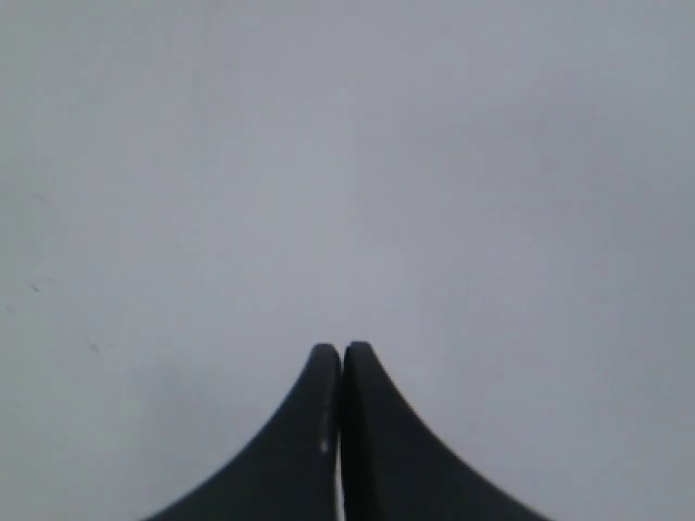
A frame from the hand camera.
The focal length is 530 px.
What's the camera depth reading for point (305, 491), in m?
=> 0.064
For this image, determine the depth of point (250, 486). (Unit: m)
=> 0.065
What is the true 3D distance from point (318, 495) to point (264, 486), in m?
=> 0.007
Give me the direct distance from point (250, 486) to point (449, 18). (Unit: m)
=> 0.329
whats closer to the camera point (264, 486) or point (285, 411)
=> point (264, 486)
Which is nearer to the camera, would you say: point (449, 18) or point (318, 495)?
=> point (318, 495)
